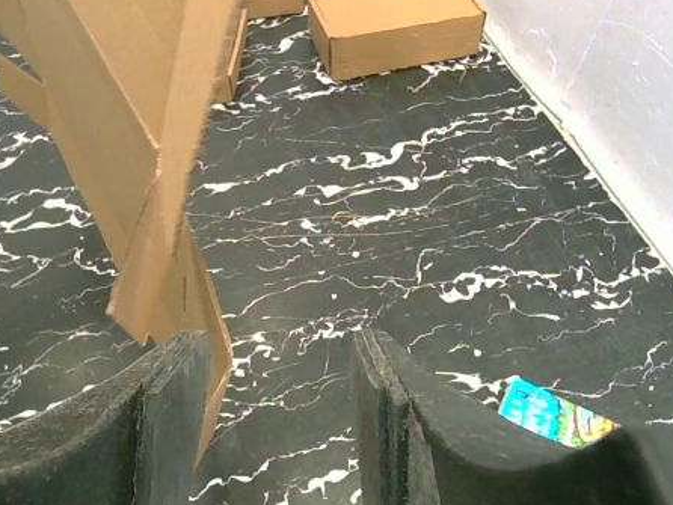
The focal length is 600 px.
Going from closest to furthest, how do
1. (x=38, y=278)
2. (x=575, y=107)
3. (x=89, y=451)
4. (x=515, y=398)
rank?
(x=89, y=451), (x=515, y=398), (x=38, y=278), (x=575, y=107)

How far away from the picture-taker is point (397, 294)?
1.671 feet

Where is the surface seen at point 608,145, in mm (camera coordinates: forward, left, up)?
(603, -269, 106)

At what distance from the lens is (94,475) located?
72 millimetres

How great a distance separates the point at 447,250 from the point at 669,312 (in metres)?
0.189

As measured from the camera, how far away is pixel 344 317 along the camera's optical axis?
0.496 meters

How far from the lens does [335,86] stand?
67.7 cm

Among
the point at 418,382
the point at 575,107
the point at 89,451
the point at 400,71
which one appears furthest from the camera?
the point at 400,71

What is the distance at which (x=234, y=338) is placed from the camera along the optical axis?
0.480 metres

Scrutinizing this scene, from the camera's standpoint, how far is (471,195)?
57.9 centimetres

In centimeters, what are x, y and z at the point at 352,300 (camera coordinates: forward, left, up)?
(50.5, -1.3, -4.1)

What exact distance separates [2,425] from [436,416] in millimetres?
454

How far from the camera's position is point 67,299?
0.503 meters

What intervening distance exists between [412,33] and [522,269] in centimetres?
30.2

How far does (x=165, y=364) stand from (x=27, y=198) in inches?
21.12

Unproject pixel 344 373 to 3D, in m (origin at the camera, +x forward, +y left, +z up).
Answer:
(0.464, -0.006, -0.095)

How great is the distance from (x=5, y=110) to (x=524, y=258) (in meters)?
0.575

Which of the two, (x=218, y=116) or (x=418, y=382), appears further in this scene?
(x=218, y=116)

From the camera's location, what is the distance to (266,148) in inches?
24.23

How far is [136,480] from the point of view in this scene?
89mm

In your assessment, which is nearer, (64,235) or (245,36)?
(64,235)

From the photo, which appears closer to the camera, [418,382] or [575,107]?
[418,382]

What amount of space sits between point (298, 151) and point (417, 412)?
54.2cm
